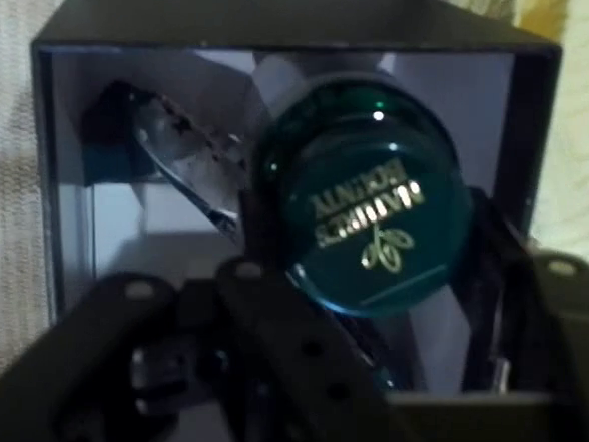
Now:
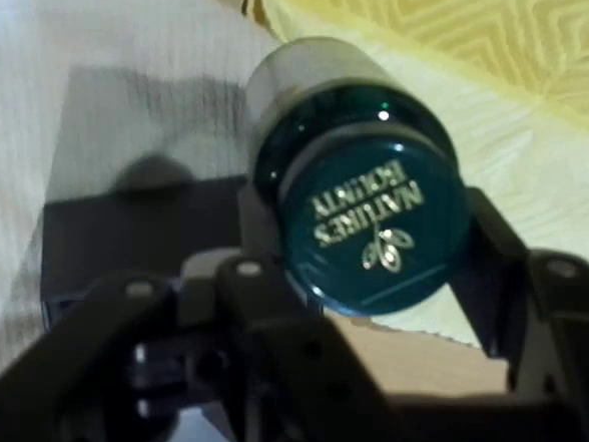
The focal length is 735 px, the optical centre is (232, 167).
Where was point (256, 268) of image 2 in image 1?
on the gripper
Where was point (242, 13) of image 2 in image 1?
out of view
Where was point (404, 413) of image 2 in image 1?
on the gripper
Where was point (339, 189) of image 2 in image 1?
moved
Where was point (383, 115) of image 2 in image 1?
moved
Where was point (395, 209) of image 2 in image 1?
moved
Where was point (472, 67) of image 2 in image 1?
out of view
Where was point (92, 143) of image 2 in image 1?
out of view
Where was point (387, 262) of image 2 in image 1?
moved
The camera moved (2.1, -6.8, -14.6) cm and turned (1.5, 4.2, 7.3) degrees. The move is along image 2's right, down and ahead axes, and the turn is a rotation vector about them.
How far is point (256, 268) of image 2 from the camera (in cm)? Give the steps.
Same point in image 1: it moves with the camera, so can't triangulate
Estimated depth ≈ 12.7 cm
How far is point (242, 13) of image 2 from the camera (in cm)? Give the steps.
Same point in image 1: out of view, so can't triangulate
Estimated depth ≈ 40.3 cm
